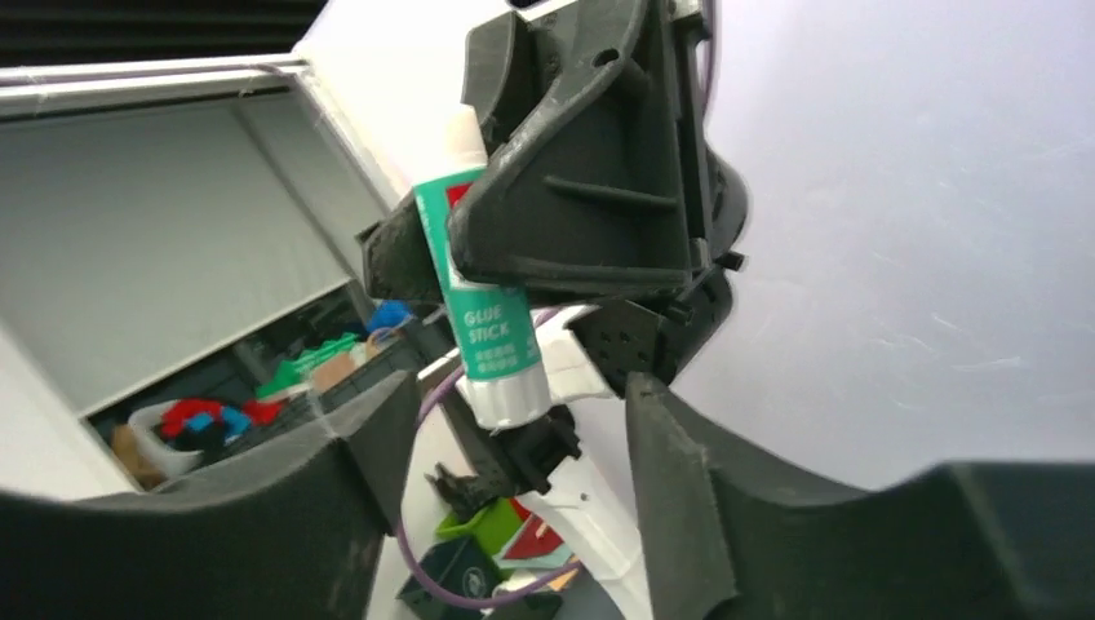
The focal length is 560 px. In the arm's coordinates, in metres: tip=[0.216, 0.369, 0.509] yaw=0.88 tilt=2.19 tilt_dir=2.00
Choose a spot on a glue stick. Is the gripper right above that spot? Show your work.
Glue stick: pixel (488, 309)
Spot straight below the gripper: (519, 381)
Gap right in the picture ≈ 0.005 m (measured parallel to the ground, though from here the point appears left of the landing spot)
Gap up in the picture ≈ -0.018 m (measured parallel to the ground, though from here the point appears above the landing spot)
Picture right, in the arm's axes = (cos(yaw), sin(yaw)) = (cos(0.88), sin(0.88)) = (0.637, 0.771)
Picture up, in the arm's axes = (-sin(yaw), cos(yaw)) = (-0.771, 0.637)
Move = gap right × picture right + gap up × picture up = 0.005 × (0.637, 0.771) + (-0.018) × (-0.771, 0.637) = (0.017, -0.008) m
Target = tip + move = (0.216, 0.369) + (0.017, -0.008) = (0.233, 0.361) m
Length of the move = √(0.017² + (-0.008)²) = 0.019 m
Lined up (within 0.02 m)? 0.019 < 0.02, so yes
